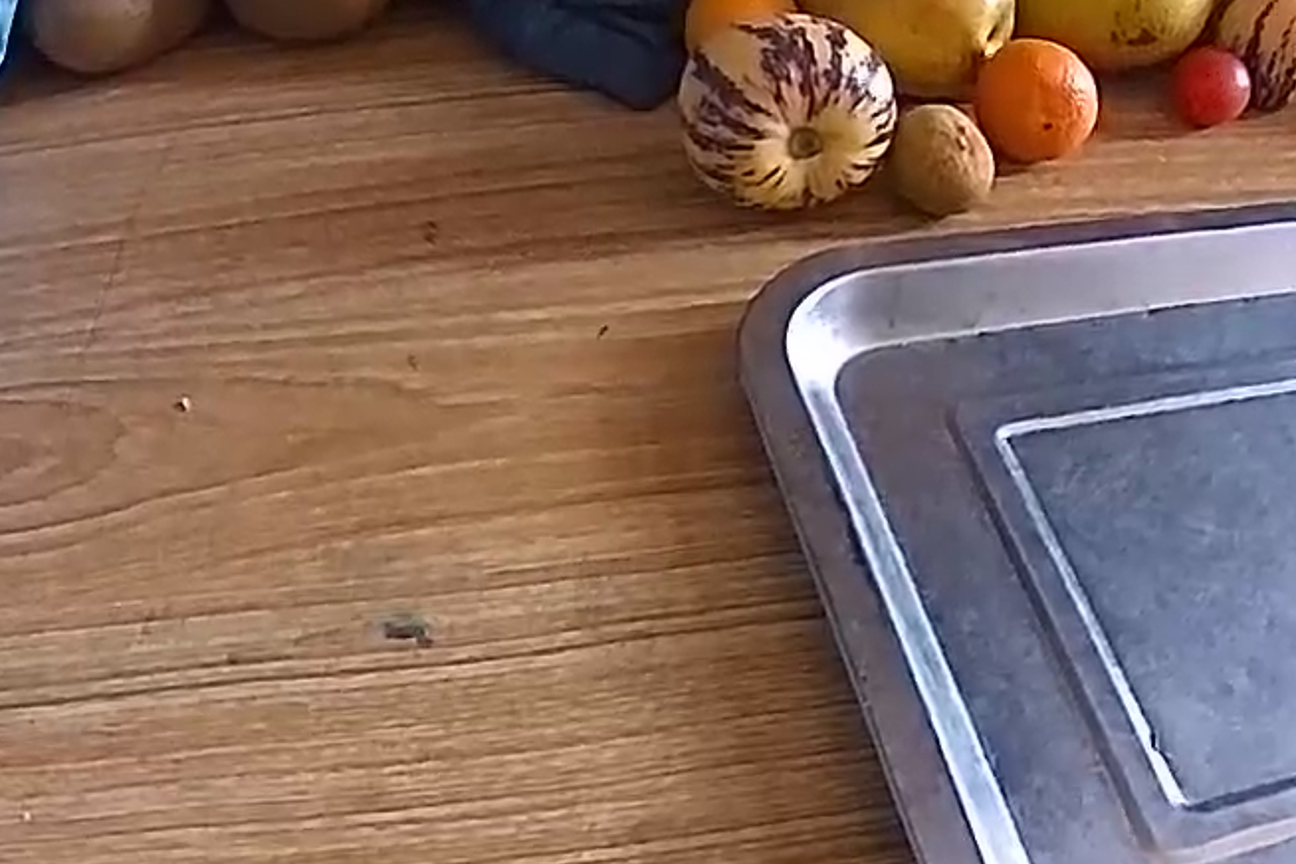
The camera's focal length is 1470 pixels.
Compared with the small brown fruit at pixel <946, 165>, does the striped yellow melon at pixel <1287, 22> have more room between it and the photo's bottom edge? -> yes
Which of the image's two halves, left or right, should you print if you want the small brown fruit at pixel <946, 165> out of the print? -> left
Suppose the small brown fruit at pixel <946, 165> stays put and the striped yellow melon gets nudged toward it. Seen from the camera, does the striped yellow melon slide left or right? -> left
In a top-bottom mirrored copy of this photo, which side shows the striped yellow melon, right or left? -> right
With y measured upward from the image's bottom edge, which of the small brown fruit at pixel <946, 165> or the striped yellow melon comes first when sorting by y descending? -> the striped yellow melon
